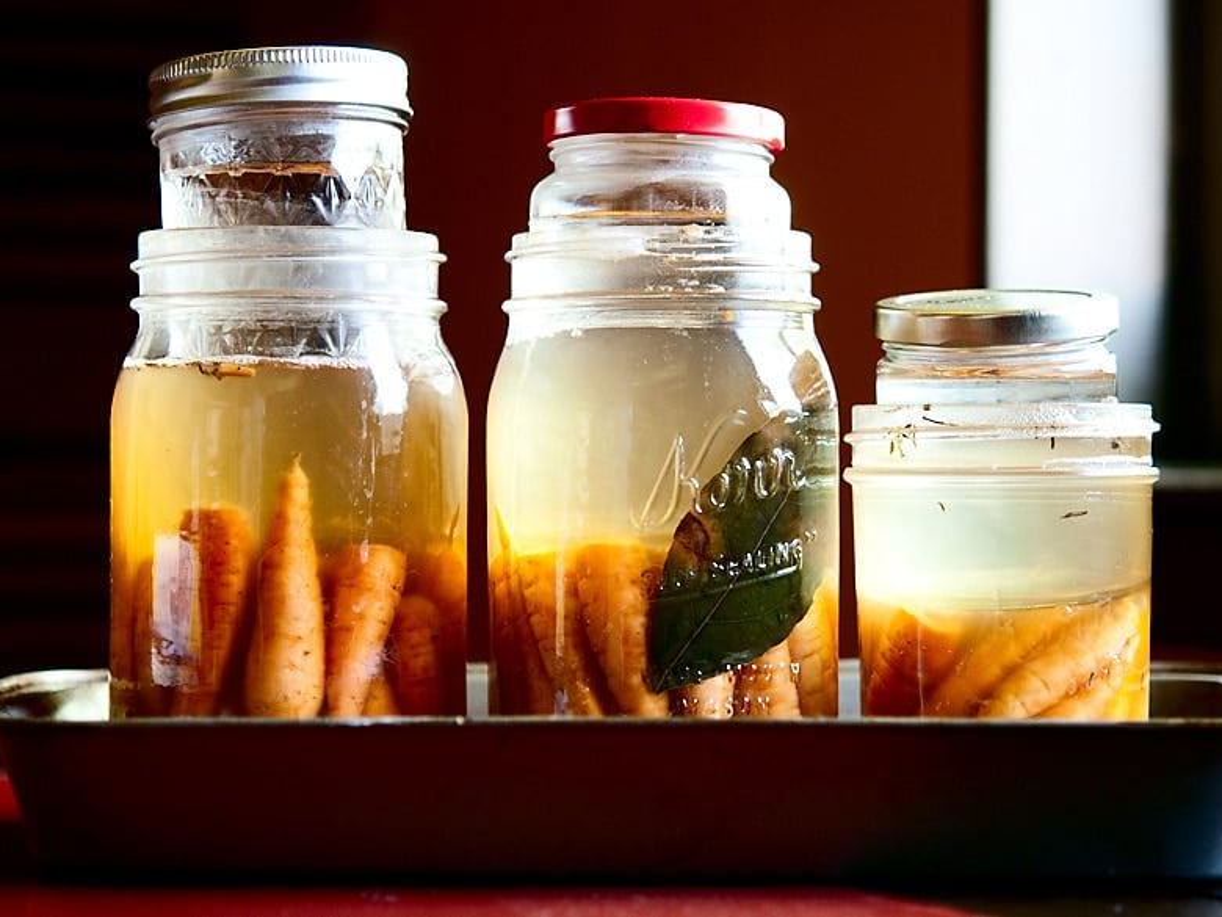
For this image, determine the depth of the silver metal jar lid @ (x=282, y=80). Report lengths in millimeters. A rough figure will do. Answer: 827
I want to know how far the carrot @ (x=289, y=610) is from the camera. Report lengths in millimeters. A rough figure will do. Answer: 797
Need depth of the metal baking tray @ (x=663, y=792) from the camera. Report lengths in millimeters. A rough figure will do. Answer: 768
Estimate the distance that separates the red jar lid @ (x=668, y=118) and the carrot @ (x=289, y=610). Report lengths in millimeters. A rough figure will do. Answer: 175
How far into the scene is the spot at pixel (x=270, y=615), counting from the camera, in millimeters? A rough figure will do. Answer: 798
What distance is the red jar lid @ (x=668, y=118) from the camera at, in millimeters? A rough figure will do. Answer: 826
